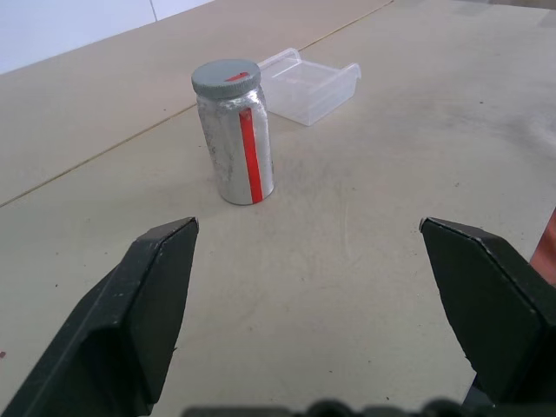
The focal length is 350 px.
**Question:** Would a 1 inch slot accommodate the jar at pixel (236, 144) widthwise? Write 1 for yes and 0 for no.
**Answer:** 0

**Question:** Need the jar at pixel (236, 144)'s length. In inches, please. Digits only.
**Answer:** 4.6

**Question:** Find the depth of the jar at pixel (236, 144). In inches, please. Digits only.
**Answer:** 10.2

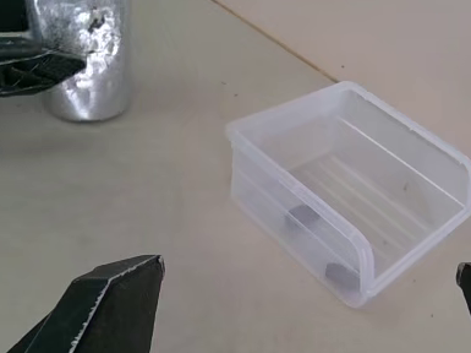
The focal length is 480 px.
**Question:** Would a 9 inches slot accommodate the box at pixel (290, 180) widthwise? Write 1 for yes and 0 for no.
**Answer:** 1

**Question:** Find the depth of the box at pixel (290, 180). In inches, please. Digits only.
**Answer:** 9.1

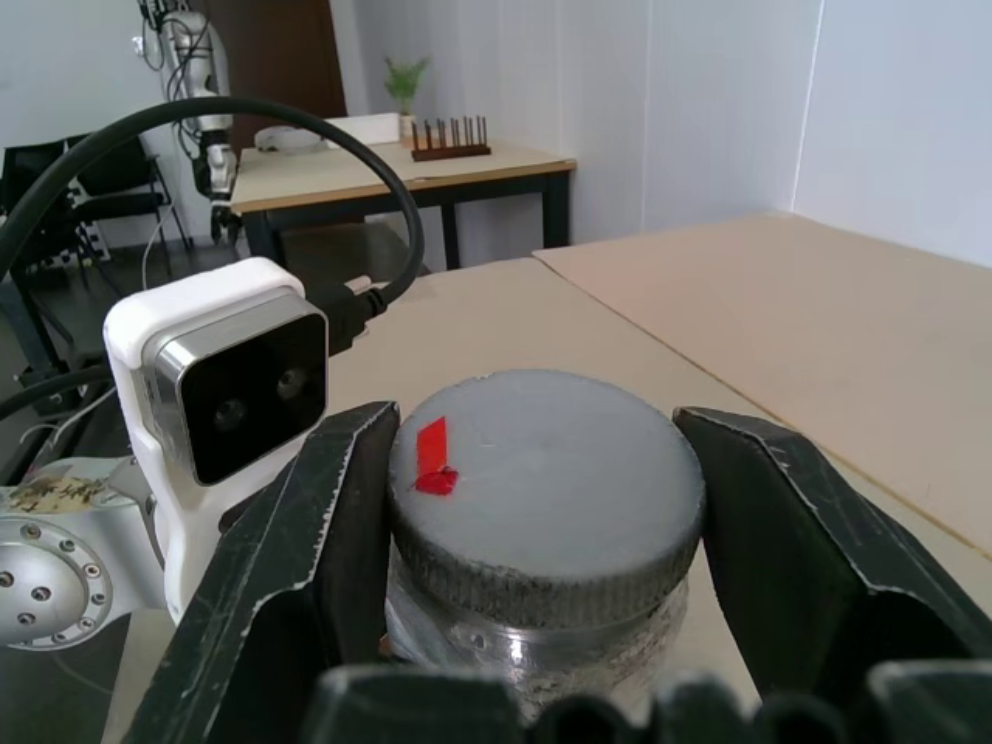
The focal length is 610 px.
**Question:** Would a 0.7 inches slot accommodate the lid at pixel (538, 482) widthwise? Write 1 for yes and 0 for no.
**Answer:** 0

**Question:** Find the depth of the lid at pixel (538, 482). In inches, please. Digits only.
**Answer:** 3.4

